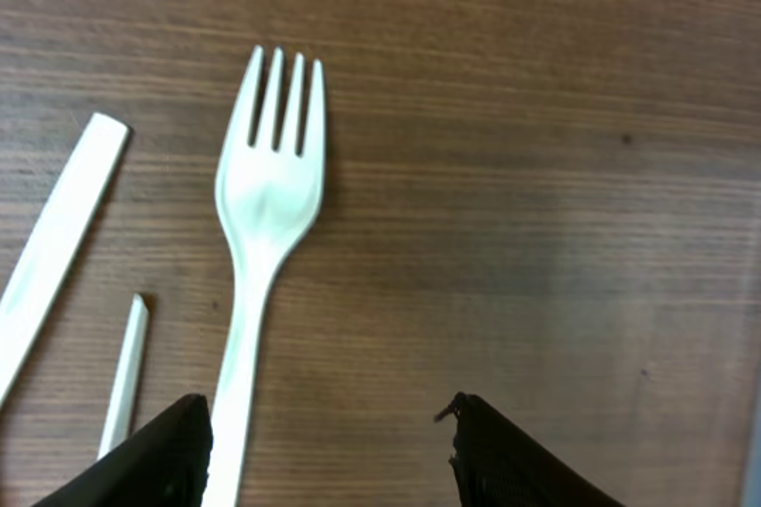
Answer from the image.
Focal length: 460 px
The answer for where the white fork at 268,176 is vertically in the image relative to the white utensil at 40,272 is up.
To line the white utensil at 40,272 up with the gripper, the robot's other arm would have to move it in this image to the right.
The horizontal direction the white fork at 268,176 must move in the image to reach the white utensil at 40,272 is left.
